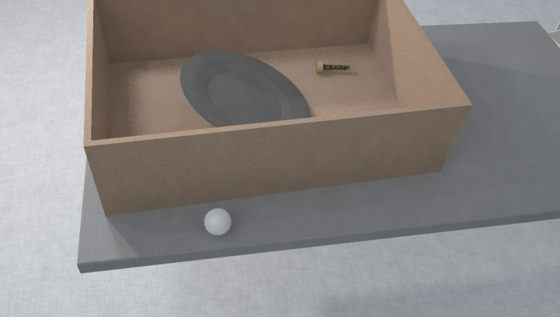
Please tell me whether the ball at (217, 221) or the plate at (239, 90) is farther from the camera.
the plate
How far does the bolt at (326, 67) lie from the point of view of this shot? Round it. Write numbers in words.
one hundred ten centimetres
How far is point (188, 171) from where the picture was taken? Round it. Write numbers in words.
eighty centimetres
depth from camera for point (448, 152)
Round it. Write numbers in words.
ninety-two centimetres
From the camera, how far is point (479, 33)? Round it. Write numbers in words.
one hundred twenty-seven centimetres
